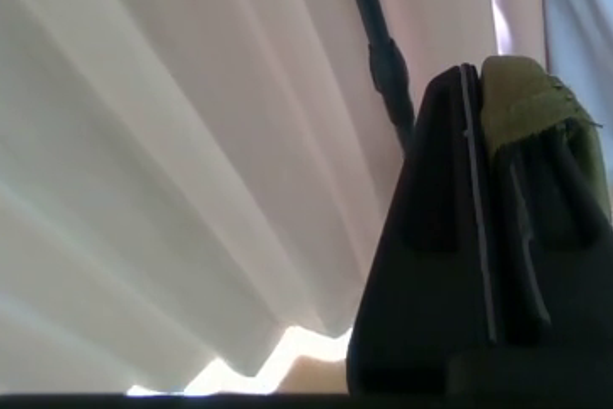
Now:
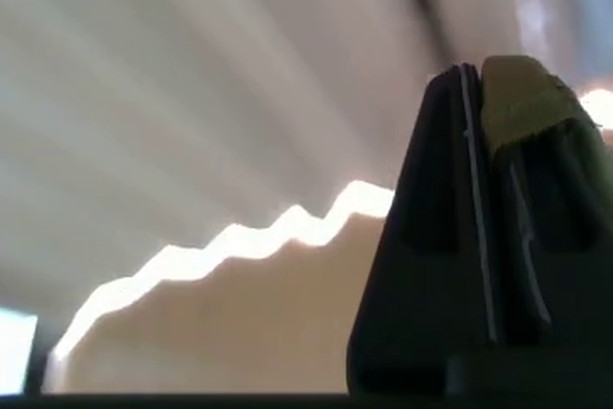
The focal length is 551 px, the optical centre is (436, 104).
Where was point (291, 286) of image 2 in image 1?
out of view
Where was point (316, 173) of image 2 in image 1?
[259, 310]
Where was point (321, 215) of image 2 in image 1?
[255, 360]
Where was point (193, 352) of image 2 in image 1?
out of view
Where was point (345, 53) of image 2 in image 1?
[299, 164]
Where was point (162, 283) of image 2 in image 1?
out of view
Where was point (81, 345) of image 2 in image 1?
out of view
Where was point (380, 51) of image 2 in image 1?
[341, 164]
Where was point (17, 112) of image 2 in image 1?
out of view
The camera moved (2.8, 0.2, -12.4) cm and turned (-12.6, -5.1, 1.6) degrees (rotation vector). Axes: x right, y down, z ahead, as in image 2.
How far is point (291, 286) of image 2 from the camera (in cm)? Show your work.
Match in image 1: out of view, so can't triangulate
Estimated depth ≈ 135.9 cm
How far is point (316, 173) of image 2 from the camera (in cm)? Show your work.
Match in image 1: (259, 310)
Lens distortion: small
Without the rotation = (259, 310) rotated by (12.6, 5.1, -1.6) degrees = (324, 181)
Shift in x = 324 - 316 = 8 px, too small to triangulate
Estimated depth ≈ 127.2 cm
